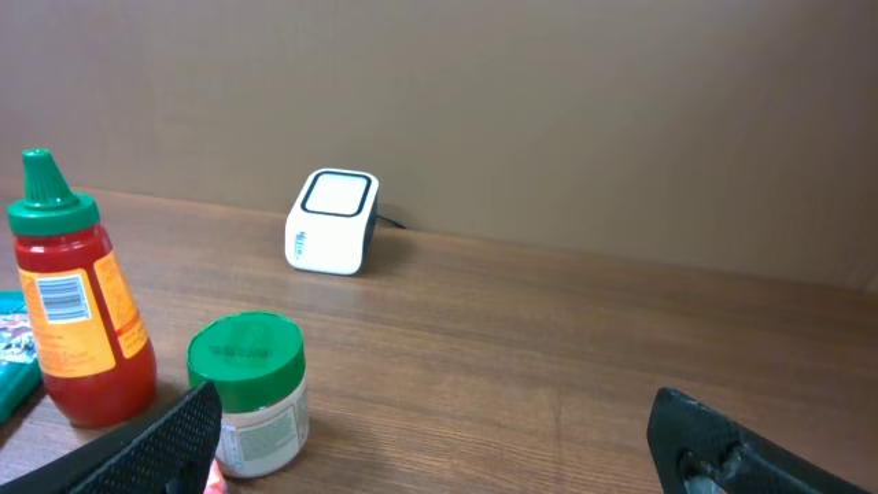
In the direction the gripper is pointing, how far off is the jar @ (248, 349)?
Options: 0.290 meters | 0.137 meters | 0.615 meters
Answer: 0.137 meters
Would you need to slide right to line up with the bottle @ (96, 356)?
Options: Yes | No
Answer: No
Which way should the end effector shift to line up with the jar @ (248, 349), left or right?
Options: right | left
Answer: left
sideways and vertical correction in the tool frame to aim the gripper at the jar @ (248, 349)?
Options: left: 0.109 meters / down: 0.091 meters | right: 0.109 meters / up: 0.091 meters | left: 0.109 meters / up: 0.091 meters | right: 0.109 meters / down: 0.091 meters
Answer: left: 0.109 meters / down: 0.091 meters
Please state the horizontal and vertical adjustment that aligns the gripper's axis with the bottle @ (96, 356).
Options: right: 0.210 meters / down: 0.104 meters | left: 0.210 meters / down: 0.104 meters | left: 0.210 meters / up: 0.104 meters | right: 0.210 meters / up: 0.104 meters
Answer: left: 0.210 meters / down: 0.104 meters
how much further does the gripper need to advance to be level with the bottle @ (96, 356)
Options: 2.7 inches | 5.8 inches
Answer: 5.8 inches
